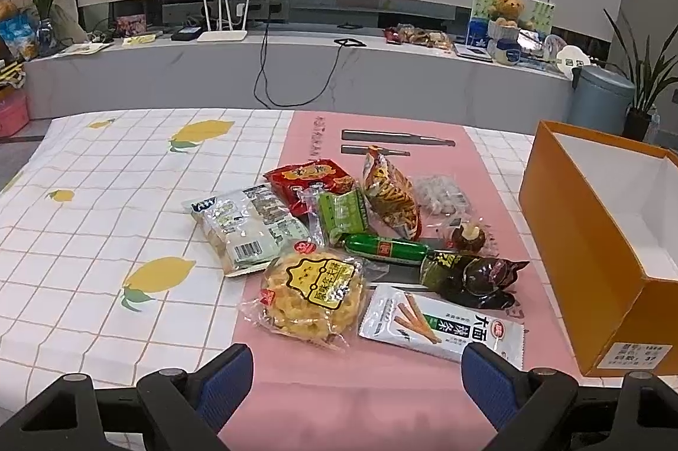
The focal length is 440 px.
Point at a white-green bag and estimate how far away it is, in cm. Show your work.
Position in the image: (245, 230)
Edges: (211, 245), (285, 205)
Size in the image = √((285 - 211)² + (245 - 205)²) = 84 px
Actual size ≈ 8.7 cm
Depth = focal length · actual size / size in the image = 440 · 8.7 / 84 = 45.6 cm
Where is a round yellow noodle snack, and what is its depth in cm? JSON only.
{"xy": [311, 296], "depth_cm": 34.8}
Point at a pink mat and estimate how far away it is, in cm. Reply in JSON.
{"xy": [354, 401], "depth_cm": 30.6}
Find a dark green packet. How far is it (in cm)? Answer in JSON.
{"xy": [473, 276], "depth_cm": 39.7}
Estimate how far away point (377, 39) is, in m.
1.729
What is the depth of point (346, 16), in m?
1.742
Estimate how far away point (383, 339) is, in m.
0.347
